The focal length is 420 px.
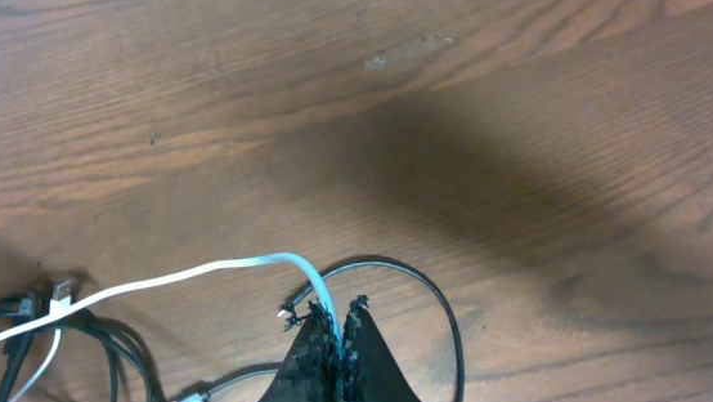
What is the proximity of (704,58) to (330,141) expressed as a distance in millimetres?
327

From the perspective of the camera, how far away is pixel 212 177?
34.4cm

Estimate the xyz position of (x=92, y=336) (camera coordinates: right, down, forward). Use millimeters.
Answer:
(-203, 104, 307)

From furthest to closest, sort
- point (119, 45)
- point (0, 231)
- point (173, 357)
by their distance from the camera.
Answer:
point (119, 45)
point (0, 231)
point (173, 357)

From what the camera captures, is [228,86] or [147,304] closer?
[147,304]

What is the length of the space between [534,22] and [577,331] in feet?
0.871

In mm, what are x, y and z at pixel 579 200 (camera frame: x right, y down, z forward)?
(174, -1, 334)

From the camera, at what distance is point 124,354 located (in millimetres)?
300

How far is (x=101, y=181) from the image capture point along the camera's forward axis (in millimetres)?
344

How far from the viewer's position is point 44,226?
0.333 metres

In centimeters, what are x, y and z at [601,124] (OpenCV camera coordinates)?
(20.1, -6.3, 35.3)

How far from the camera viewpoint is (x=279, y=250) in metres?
0.325

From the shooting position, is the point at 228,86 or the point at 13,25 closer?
the point at 228,86

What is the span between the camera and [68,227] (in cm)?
33.2

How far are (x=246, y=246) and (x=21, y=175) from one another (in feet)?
0.709

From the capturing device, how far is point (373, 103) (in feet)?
1.186

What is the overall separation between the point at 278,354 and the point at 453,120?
0.233 m

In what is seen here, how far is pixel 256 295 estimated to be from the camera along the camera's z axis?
0.315 metres

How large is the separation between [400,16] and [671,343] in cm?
33.5

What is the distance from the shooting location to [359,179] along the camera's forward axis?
34.1 centimetres

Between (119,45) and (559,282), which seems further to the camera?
(119,45)

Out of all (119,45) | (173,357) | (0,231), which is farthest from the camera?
(119,45)

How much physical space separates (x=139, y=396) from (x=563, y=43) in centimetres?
45.0
